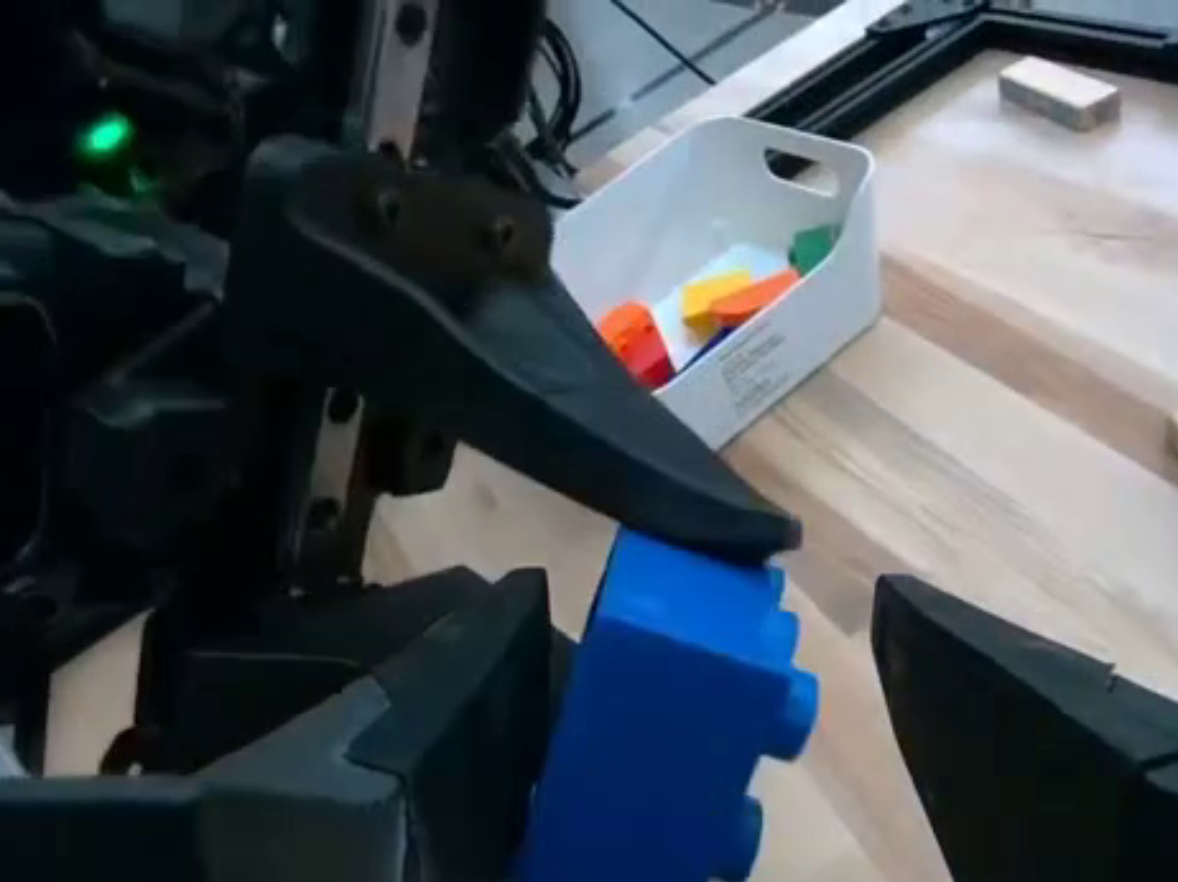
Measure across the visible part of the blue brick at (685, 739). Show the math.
Actual size ≈ 2.0 cm
Edge pixels: (564, 704), (755, 760)
Apparent size = √((755 - 564)² + (760 - 704)²) = 199 px
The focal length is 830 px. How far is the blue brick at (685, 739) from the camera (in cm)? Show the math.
Depth = focal length × actual size / apparent size = 830 × 2.0 / 199 = 8.3 cm
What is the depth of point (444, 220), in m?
0.12
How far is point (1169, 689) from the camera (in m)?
0.26
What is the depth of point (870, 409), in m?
0.39
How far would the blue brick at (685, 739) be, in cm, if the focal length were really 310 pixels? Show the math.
Depth = focal length × actual size / apparent size = 310 × 2.0 / 199 = 3.1 cm
